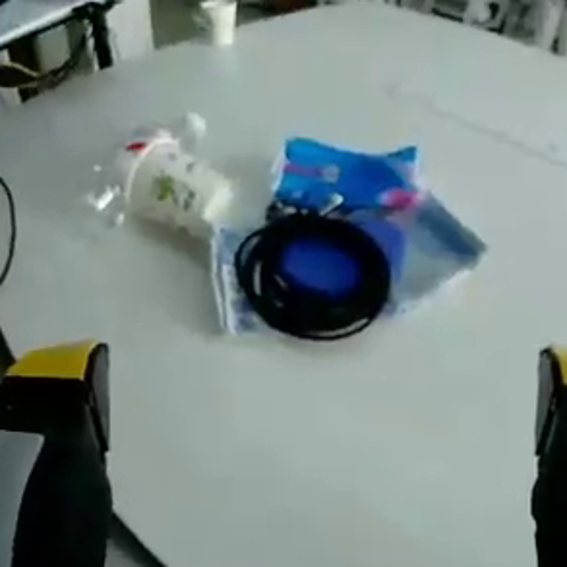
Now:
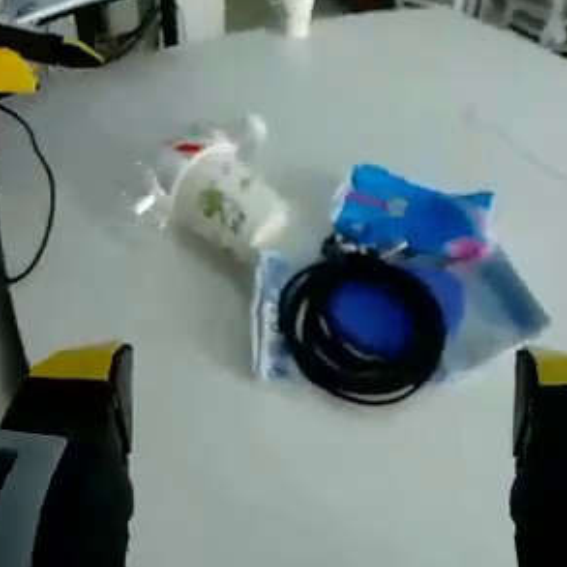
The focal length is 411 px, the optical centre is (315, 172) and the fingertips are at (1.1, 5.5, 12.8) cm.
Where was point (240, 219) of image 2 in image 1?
[190, 197]
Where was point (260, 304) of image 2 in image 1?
[218, 268]
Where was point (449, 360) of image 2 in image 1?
[397, 293]
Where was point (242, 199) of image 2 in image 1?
[190, 180]
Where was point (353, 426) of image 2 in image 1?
[315, 365]
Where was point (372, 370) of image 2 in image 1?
[329, 310]
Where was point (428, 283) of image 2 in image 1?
[370, 232]
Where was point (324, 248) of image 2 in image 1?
[268, 215]
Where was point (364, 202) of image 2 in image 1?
[300, 171]
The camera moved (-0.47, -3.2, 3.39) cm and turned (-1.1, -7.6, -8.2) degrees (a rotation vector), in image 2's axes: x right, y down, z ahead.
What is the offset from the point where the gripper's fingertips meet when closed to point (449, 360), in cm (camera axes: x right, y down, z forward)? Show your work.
In image 1: (397, 293)
Lens distortion: too large to triangulate
Estimated depth ≈ 24.6 cm
Right of the camera ≈ 9.1 cm
Down from the camera ≈ 12.7 cm
From the fingertips = (right, down, depth) − fingertips = (9.1, 12.7, 24.6) − (1.1, 5.5, 12.8) = (8.0, 7.2, 11.8) cm
Between the fingers? no
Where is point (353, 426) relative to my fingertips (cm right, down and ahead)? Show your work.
In image 1: (315, 365)
Lens distortion: too large to triangulate
Estimated depth ≈ 21.5 cm
Right of the camera ≈ 2.3 cm
Down from the camera ≈ 15.5 cm
From the fingertips = (right, down, depth) − fingertips = (2.3, 15.5, 21.5) − (1.1, 5.5, 12.8) = (1.2, 10.0, 8.7) cm
Between the fingers? no
